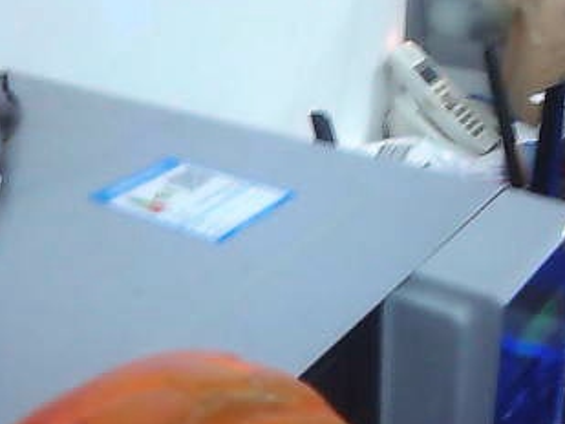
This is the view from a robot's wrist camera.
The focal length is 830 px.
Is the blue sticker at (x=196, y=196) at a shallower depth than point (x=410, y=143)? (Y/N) Y.
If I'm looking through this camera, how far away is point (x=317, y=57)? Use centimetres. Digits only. 85.2
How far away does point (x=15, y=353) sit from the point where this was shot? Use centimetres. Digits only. 22.3
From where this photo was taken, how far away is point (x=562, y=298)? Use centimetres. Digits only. 29.7
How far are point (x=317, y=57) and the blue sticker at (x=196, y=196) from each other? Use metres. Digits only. 0.568
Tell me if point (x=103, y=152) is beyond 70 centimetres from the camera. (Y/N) N.
